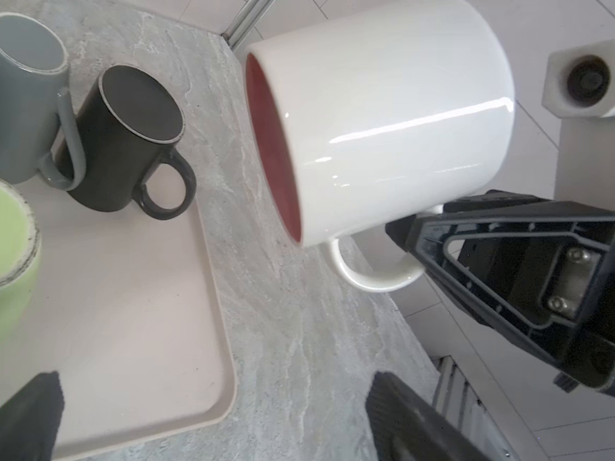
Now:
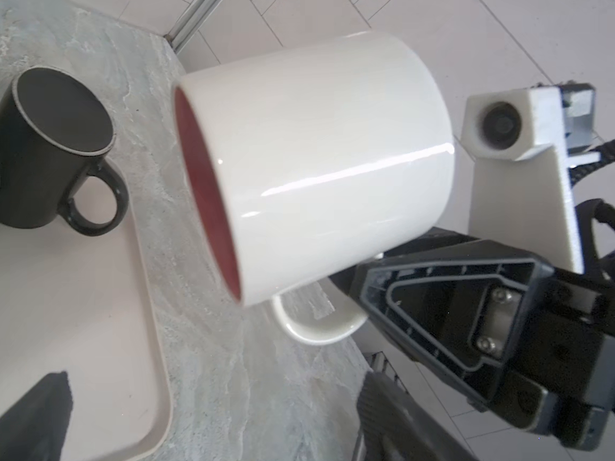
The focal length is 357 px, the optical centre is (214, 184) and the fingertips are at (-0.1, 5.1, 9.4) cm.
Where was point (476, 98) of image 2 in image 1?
[558, 54]
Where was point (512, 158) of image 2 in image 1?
[600, 114]
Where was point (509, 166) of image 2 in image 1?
[598, 123]
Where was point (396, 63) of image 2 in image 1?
[460, 23]
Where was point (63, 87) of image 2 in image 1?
[140, 82]
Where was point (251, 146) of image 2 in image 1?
[315, 100]
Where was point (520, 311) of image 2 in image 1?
[600, 271]
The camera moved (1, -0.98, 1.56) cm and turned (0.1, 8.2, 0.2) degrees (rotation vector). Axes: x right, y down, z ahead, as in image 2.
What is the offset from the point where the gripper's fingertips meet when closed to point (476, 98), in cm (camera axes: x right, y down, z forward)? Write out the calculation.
In image 1: (558, 54)
Lens distortion: small, but non-square pixels can throw off triangulation
Depth ~ 18.5 cm
Right of the camera ~ 13.6 cm
Down from the camera ~ -4.2 cm
From the fingertips = (right, down, depth) - fingertips = (13.6, -4.2, 18.5) - (-0.1, 5.1, 9.4) = (13.7, -9.3, 9.1) cm
If I closed now, would that point be between the fingertips? no
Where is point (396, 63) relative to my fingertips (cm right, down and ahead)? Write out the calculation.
In image 1: (460, 23)
Lens distortion: small, but non-square pixels can throw off triangulation
Depth ~ 12.2 cm
Right of the camera ~ 6.2 cm
Down from the camera ~ -3.9 cm
From the fingertips = (right, down, depth) - fingertips = (6.2, -3.9, 12.2) - (-0.1, 5.1, 9.4) = (6.3, -9.0, 2.8) cm
If I closed now, would that point be between the fingertips? no
